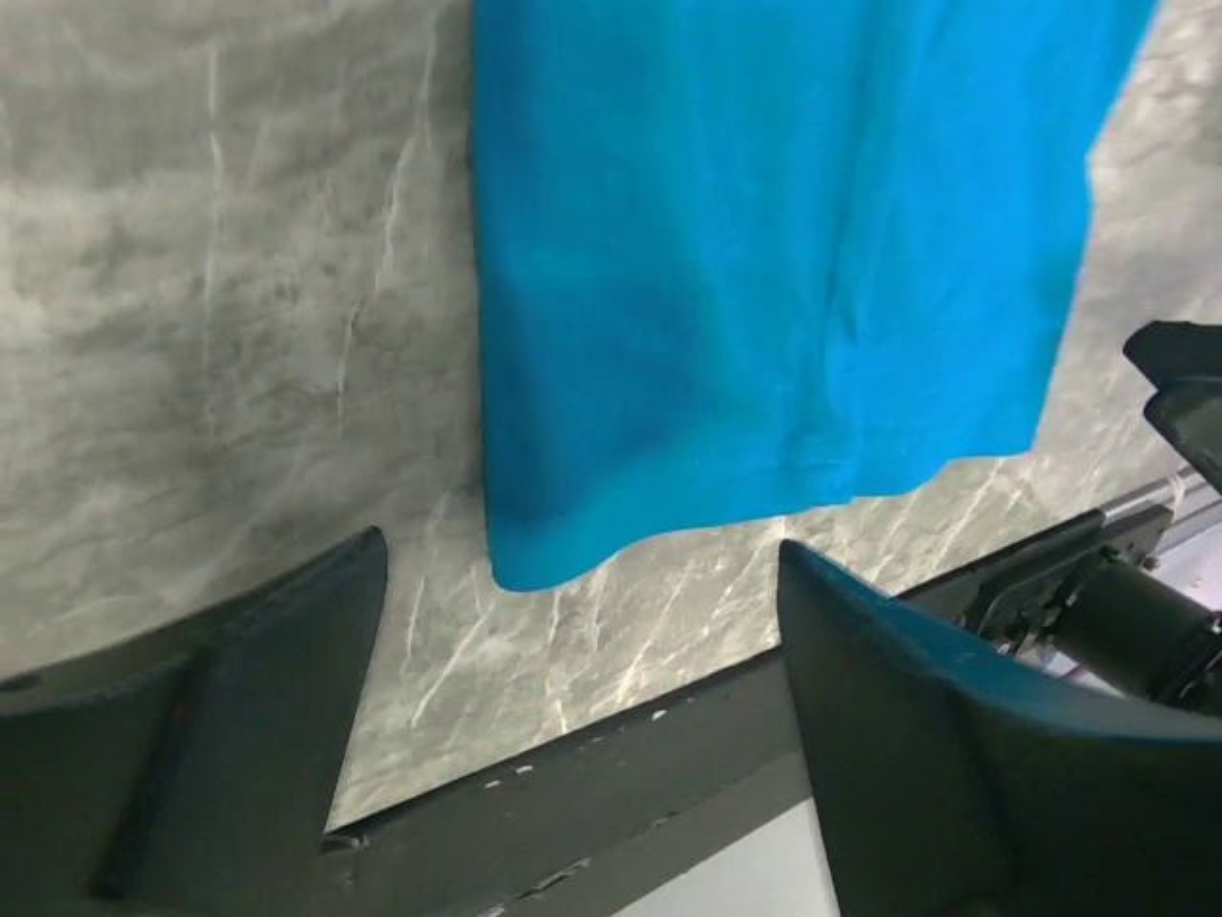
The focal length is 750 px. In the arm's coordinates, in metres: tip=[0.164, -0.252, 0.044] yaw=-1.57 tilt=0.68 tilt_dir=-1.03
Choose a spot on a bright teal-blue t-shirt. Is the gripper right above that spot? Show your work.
Bright teal-blue t-shirt: at (783, 228)
Where the gripper would land: (516, 491)
Error right in the image: about 0.072 m
Error up in the image: about 0.049 m
Image right, in the arm's axes = (cos(yaw), sin(yaw)) = (cos(-1.57), sin(-1.57)) = (0.001, -1.000)
Image up, in the arm's axes = (-sin(yaw), cos(yaw)) = (1.000, 0.001)
Move = error right * image right + error up * image up = 0.072 * (0.001, -1.000) + 0.049 * (1.000, 0.001) = (0.049, -0.072) m
Target = tip + move = (0.164, -0.252) + (0.049, -0.072) = (0.213, -0.324) m
Distance to move = sqrt(0.049^2 + (-0.072)^2) = 0.087 m
Lined up (within 0.02 m)? 0.087 >= 0.02, so no
